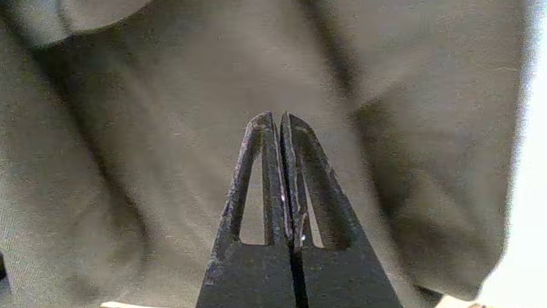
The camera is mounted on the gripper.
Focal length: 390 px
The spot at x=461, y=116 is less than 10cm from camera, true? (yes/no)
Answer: no
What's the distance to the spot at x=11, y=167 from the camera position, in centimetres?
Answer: 13.8cm
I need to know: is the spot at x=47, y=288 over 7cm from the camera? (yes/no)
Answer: yes
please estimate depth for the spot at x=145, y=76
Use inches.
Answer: 6.6in
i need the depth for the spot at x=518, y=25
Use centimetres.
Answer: 13.5cm
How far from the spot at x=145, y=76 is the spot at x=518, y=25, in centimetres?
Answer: 14.2cm
